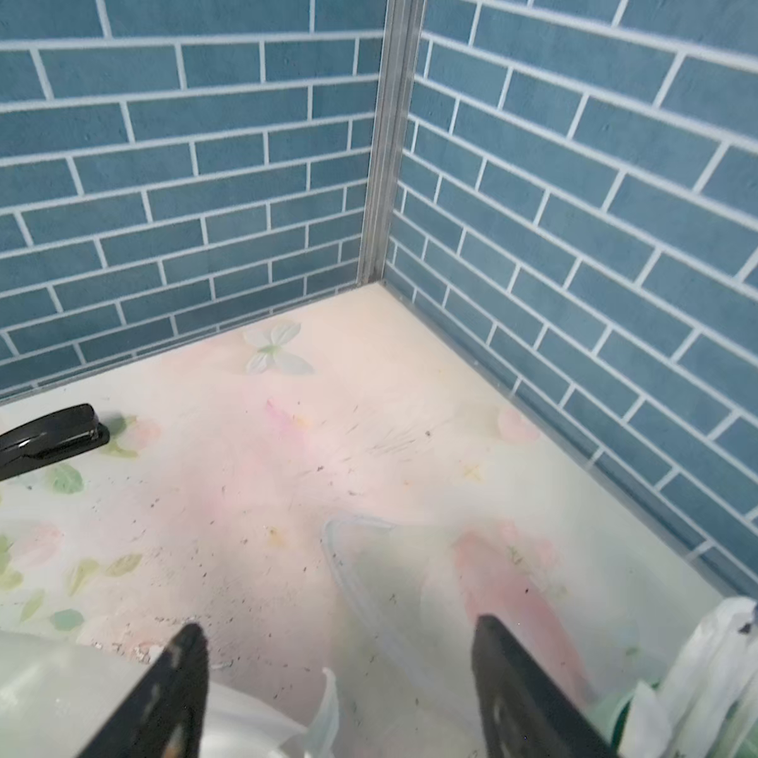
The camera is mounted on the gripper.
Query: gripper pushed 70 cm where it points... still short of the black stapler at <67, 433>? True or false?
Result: False
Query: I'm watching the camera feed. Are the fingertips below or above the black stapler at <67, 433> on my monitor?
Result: Below
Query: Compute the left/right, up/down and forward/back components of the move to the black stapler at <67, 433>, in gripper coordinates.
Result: 266 mm to the left / 137 mm down / 302 mm forward
